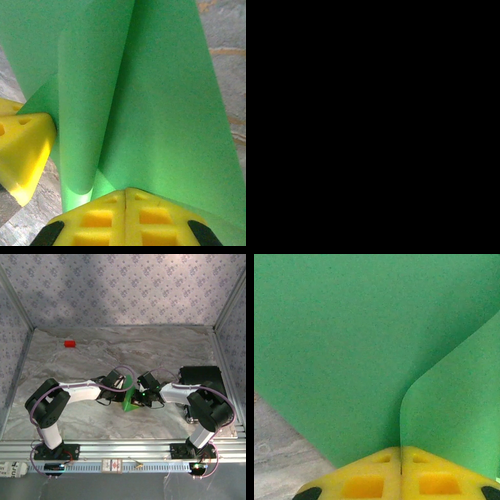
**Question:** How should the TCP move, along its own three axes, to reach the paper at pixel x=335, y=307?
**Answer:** left: 0.021 m, up: 0.053 m, forward: 0.014 m

